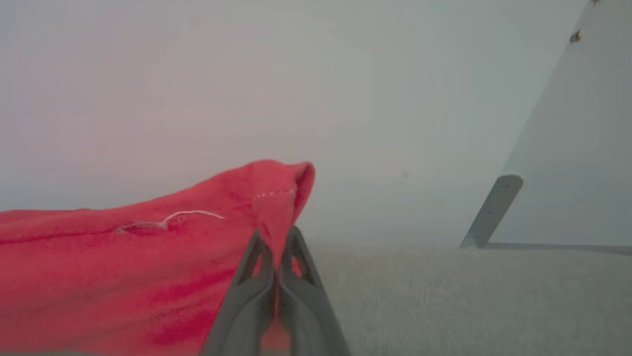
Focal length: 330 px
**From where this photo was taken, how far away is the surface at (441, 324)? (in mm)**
241 mm

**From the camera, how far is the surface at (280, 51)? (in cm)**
27.3 cm

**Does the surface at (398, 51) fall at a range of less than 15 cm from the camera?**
no

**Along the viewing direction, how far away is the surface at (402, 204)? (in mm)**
424 mm

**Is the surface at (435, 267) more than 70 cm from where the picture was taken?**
no

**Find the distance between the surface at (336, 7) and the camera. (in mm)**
253 mm

